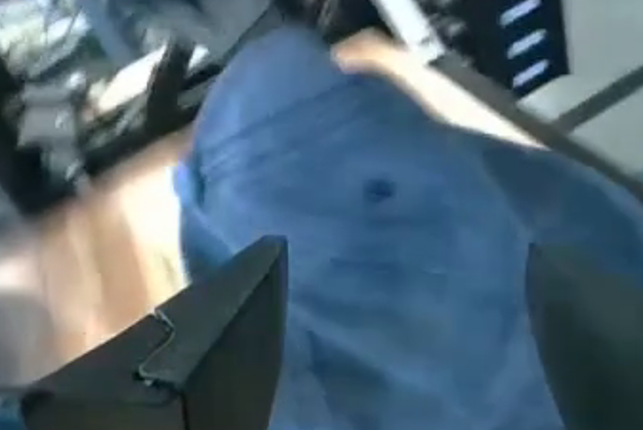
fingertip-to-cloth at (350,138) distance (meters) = 0.089
